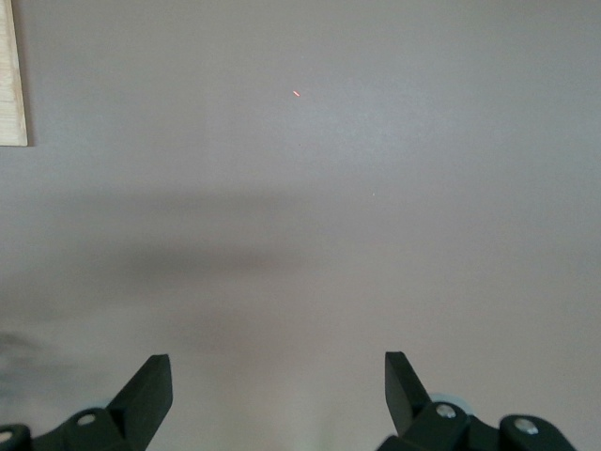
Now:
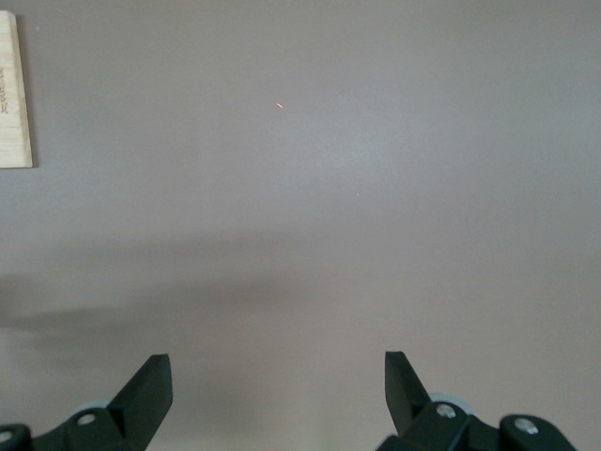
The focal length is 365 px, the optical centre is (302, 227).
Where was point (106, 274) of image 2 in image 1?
[105, 263]
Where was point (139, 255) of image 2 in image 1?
[140, 244]
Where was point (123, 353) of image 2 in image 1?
[121, 343]
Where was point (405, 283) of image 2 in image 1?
[415, 288]
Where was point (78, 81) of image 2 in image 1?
[77, 54]
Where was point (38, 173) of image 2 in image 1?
[33, 152]
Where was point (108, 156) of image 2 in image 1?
[109, 138]
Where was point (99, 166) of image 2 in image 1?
[99, 149]
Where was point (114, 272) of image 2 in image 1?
[113, 261]
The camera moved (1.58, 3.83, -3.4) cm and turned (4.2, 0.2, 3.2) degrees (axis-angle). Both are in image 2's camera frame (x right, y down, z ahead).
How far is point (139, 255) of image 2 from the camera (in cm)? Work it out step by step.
Same point in image 1: (140, 244)
Lens distortion: small
With the camera's turn undone = (140, 244) rotated by (-4.2, -0.2, -3.2) degrees = (139, 280)
Disparity in y = 280 - 255 = 25 px
Pixels from centre = 280 - 227 = 53 px
Depth = (focal length * move down - pixels from centre * move ahead) / disparity = (365 * 3.83 - 53 * (-3.4)) / 25 = (1397.95 - (-180.2)) / 25 = 1578.15 / 25 = 63.1 cm
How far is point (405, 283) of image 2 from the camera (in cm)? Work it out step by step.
Same point in image 1: (415, 288)
Lens distortion: small
With the camera's turn undone = (415, 288) rotated by (-4.2, -0.2, -3.2) degrees = (419, 309)
Disparity in y = 309 - 283 = 26 px
Pixels from centre = 309 - 227 = 82 px
Depth = (focal length * move down - pixels from centre * move ahead) / disparity = (365 * 3.83 - 82 * (-3.4)) / 26 = (1397.95 - (-278.8)) / 26 = 1676.75 / 26 = 64.5 cm
